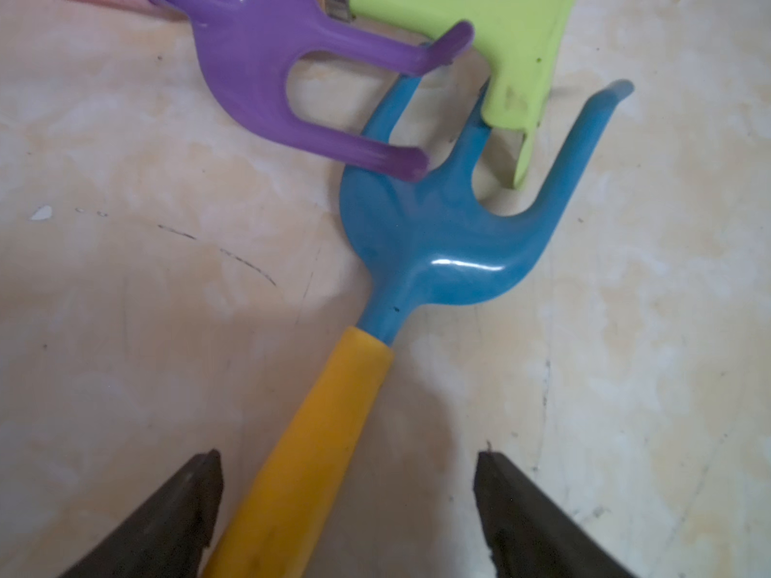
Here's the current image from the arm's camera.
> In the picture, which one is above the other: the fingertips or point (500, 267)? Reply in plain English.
Point (500, 267) appears above the fingertips in the picture.
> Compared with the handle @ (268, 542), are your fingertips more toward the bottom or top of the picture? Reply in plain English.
The fingertips are nearer the top of the picture than the handle @ (268, 542).
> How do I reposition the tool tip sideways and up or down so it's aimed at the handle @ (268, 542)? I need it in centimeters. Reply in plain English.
Move the gripper 2.0 cm to the left and 0.3 cm down.
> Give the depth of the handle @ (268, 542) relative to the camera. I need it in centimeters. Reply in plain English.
8.2 cm, roughly.
